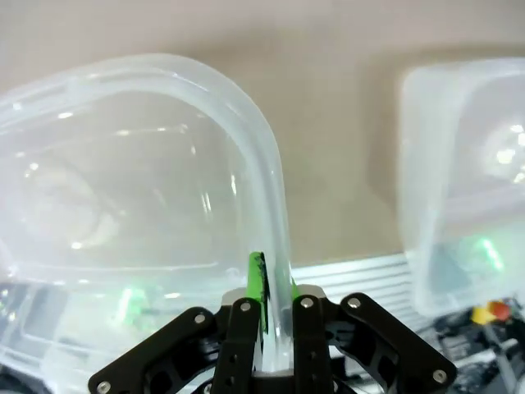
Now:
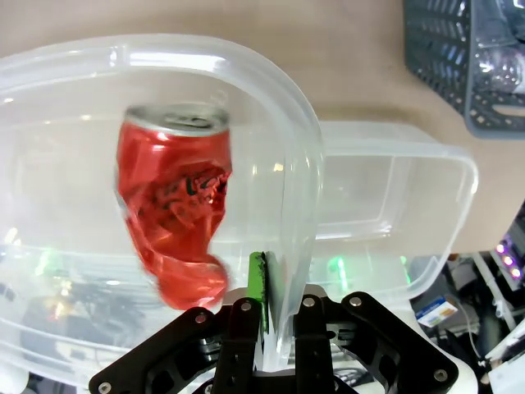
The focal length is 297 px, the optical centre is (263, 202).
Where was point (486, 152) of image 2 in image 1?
out of view
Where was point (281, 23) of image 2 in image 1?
out of view
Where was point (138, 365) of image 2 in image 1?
on the gripper
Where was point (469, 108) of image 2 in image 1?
out of view
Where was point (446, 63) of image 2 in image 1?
out of view
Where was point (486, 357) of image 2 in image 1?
out of view
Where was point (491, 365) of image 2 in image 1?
out of view
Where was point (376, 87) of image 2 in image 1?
out of view
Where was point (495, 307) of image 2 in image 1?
out of view
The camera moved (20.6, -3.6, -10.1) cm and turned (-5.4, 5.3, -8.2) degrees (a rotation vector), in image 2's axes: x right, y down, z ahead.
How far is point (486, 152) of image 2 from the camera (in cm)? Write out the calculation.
In image 1: out of view, so can't triangulate
Estimated depth ≈ 31.8 cm
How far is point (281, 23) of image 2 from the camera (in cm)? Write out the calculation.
In image 1: out of view, so can't triangulate
Estimated depth ≈ 24.4 cm
